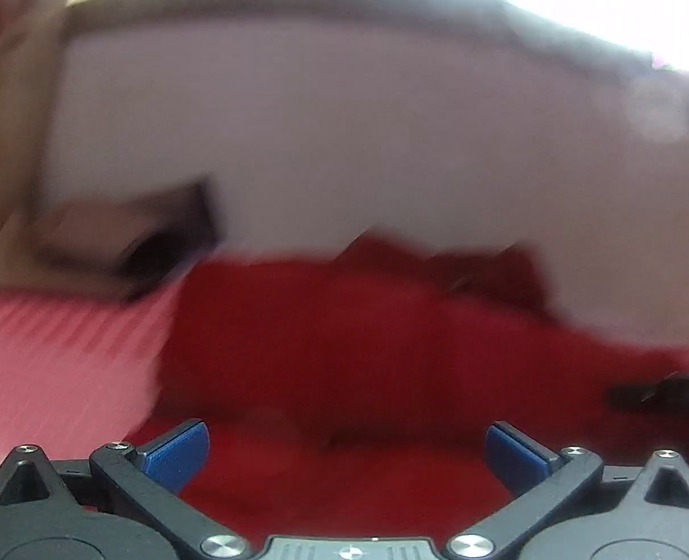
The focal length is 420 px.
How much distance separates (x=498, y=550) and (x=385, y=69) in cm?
48.1

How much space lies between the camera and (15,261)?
427mm

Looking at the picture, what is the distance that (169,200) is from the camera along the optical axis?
51.2 centimetres

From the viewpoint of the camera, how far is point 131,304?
1.304 feet

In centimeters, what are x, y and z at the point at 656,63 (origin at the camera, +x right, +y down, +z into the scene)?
(37.4, -27.9, 36.7)

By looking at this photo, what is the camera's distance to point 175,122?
1.642ft

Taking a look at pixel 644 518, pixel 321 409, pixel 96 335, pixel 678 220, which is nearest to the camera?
pixel 644 518

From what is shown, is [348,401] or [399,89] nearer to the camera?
[348,401]

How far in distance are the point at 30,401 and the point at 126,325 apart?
0.125 m

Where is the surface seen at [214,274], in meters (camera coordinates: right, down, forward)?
(-0.091, -0.005, 0.291)

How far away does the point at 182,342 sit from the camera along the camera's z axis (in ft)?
0.813

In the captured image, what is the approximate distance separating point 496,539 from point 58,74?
731 mm

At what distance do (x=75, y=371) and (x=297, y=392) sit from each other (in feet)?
0.663

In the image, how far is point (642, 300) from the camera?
462 millimetres

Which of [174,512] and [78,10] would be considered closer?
[174,512]

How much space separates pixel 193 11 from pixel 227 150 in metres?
0.199

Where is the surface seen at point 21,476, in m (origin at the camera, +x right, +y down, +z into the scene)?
(-0.075, 0.042, 0.069)

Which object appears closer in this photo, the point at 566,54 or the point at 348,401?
the point at 348,401

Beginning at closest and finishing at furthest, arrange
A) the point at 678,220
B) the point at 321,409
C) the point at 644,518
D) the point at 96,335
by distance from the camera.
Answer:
the point at 644,518 → the point at 321,409 → the point at 96,335 → the point at 678,220

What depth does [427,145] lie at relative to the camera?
0.466 m

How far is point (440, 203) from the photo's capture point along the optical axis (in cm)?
48.8

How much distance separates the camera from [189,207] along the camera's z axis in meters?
0.522

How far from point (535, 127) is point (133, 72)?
514 mm
